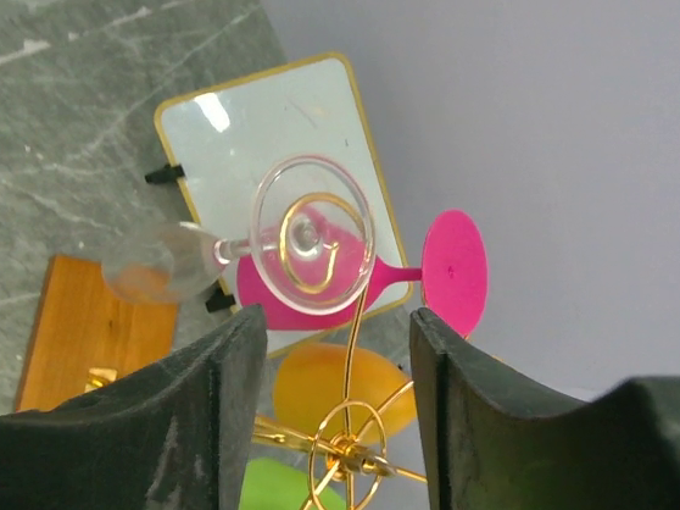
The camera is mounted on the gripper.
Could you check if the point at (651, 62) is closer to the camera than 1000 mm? Yes.
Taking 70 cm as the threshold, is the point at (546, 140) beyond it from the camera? No.
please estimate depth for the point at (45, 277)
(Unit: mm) 423 mm.
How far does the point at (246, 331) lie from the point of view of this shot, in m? 0.118 m.
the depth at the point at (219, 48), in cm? 56.7 cm.
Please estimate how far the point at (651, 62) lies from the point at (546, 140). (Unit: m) 0.118 m.
